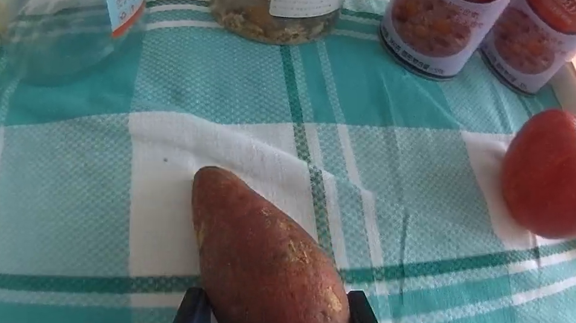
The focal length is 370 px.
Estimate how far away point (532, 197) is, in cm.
15.1
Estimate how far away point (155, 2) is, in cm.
19.3
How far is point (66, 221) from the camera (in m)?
0.137
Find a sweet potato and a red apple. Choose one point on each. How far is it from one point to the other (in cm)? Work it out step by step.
Sweet potato: pixel (276, 294), depth ≈ 10.1 cm
Red apple: pixel (558, 172), depth ≈ 13.5 cm
Gap across the image ≈ 13.6 cm
Depth gap = 13.5 − 10.1 = 3.4 cm
Straight-line distance = √(gap across the image² + depth gap²) = √(13.6² + 3.4²) = 14.0 cm
